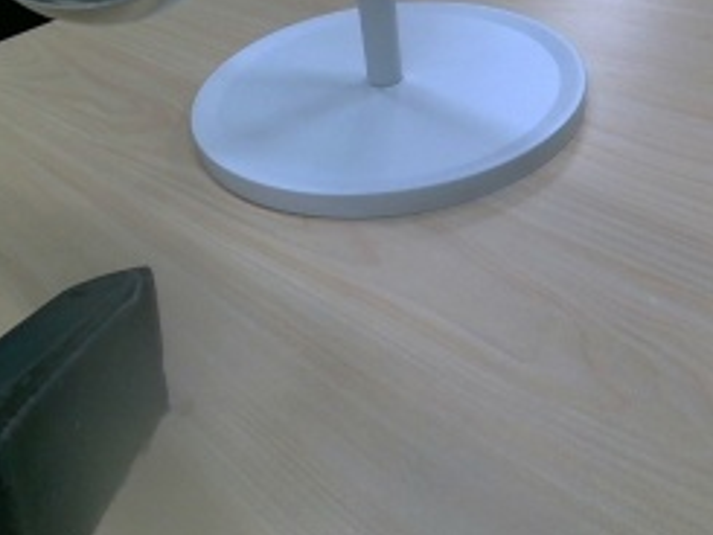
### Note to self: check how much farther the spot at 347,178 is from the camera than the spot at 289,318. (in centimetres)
4.1 cm

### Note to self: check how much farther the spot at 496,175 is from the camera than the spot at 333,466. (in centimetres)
7.9 cm

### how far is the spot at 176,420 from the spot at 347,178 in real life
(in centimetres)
12.2 cm

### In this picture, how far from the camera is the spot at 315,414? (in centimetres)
20.2 cm

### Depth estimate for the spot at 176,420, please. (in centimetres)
20.9 cm

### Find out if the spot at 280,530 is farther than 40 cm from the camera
no

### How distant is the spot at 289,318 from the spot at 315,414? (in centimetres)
4.4 cm

